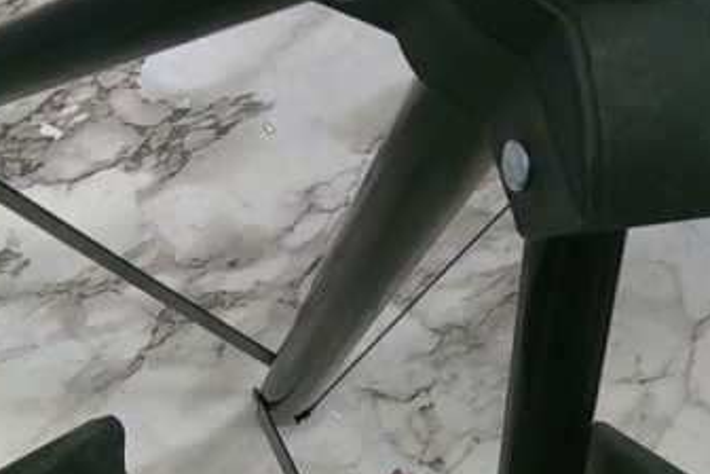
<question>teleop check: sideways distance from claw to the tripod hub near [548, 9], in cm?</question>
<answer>2.4 centimetres to the right.</answer>
